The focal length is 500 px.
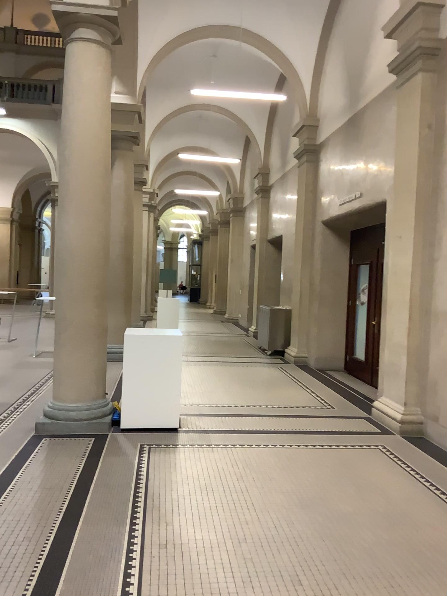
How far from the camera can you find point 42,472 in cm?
388

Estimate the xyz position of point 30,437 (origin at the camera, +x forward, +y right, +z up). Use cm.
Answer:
(461, -179, -136)

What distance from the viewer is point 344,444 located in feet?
16.0

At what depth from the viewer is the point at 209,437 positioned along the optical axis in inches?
191

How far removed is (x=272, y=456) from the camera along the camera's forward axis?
14.6ft

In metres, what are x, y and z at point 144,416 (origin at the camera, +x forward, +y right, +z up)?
(4.82, -0.76, -1.22)

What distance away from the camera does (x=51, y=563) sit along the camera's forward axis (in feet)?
8.85

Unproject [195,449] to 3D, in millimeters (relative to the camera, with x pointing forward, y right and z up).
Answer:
(4527, -247, -1441)

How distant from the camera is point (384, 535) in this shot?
3.16 meters

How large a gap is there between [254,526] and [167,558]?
649 mm

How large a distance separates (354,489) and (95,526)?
1.96 meters

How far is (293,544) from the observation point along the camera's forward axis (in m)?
3.00

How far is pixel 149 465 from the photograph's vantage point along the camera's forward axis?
4.10 m

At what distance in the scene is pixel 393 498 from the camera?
373 centimetres
